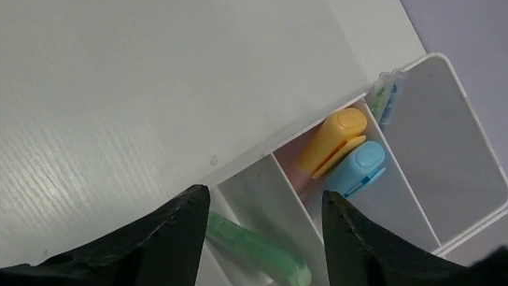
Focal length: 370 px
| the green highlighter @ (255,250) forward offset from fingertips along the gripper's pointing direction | 1.2 centimetres |
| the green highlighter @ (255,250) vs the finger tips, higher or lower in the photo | lower |
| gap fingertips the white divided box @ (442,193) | 13.4 centimetres |
